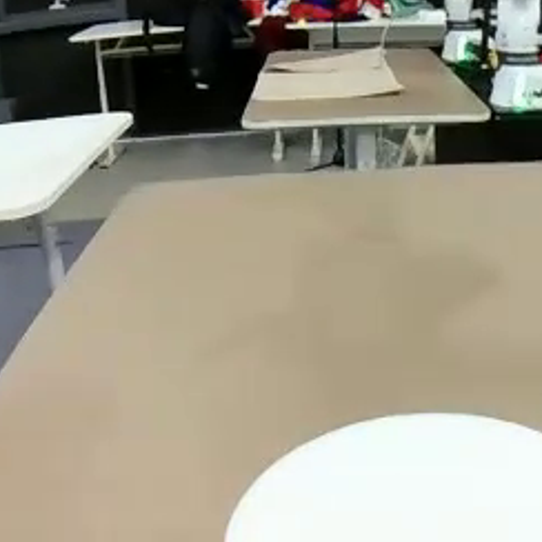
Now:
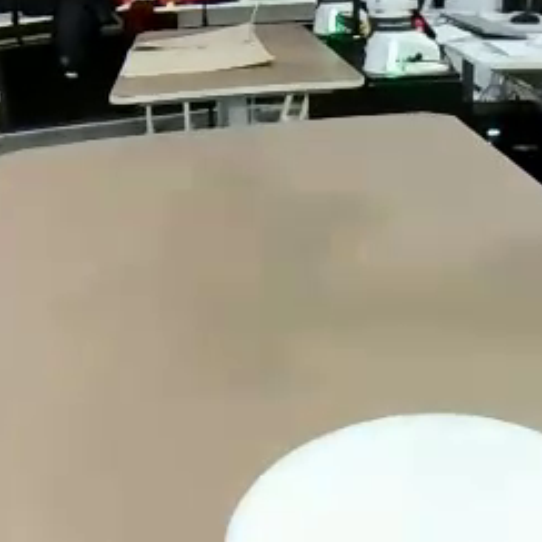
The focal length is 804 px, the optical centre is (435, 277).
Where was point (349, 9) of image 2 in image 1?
[478, 37]
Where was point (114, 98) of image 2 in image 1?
[246, 122]
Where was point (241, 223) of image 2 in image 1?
[366, 273]
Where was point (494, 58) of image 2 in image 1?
out of view
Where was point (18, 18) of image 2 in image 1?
[149, 27]
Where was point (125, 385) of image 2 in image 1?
[253, 433]
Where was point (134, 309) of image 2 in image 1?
[263, 357]
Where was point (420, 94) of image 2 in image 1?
out of view
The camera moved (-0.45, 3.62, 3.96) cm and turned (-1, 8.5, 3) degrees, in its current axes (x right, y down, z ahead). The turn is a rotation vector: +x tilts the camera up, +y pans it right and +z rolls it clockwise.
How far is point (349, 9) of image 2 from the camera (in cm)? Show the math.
Same point in image 1: (478, 37)
Lens distortion: too large to triangulate
Depth ≈ 255.2 cm
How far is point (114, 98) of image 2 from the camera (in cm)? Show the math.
Same point in image 1: (246, 122)
Lens distortion: too large to triangulate
Depth ≈ 166.6 cm
